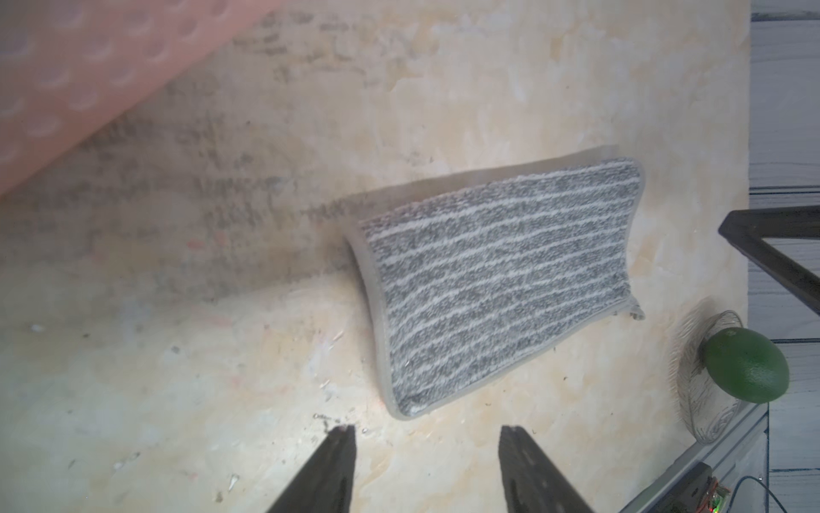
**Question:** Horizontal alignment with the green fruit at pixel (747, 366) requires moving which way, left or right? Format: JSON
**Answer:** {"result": "right"}

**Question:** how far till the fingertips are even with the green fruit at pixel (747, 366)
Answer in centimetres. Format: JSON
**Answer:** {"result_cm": 16.2}

